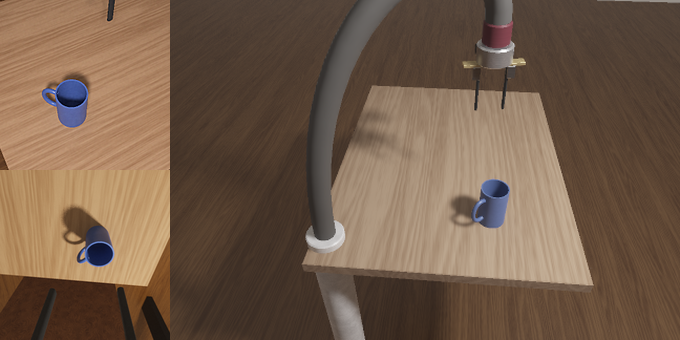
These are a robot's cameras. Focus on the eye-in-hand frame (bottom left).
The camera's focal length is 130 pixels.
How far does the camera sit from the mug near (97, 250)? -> approximately 0.383m
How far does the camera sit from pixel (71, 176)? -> approximately 0.314m
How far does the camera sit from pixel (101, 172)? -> approximately 0.307m
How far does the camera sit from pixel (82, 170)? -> approximately 0.307m
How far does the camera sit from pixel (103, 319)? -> approximately 0.735m
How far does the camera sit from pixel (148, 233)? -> approximately 0.378m
